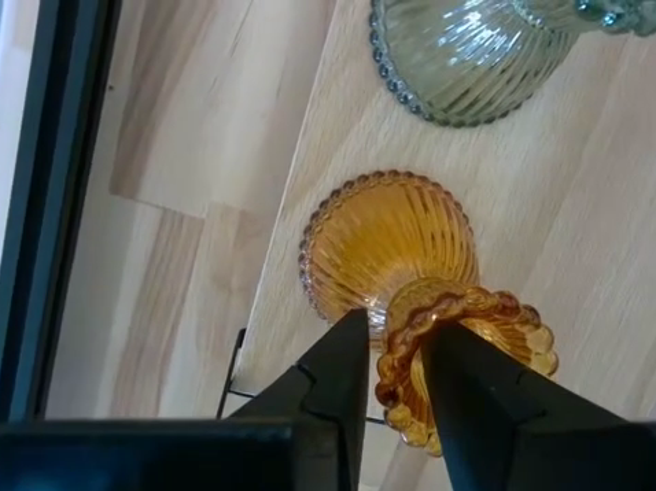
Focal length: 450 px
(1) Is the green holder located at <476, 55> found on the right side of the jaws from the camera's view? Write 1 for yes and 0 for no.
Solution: 1
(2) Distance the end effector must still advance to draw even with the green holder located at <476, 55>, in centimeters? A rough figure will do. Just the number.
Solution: 7
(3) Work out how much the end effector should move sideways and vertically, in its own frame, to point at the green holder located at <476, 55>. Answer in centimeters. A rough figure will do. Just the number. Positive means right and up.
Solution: [3, 7]
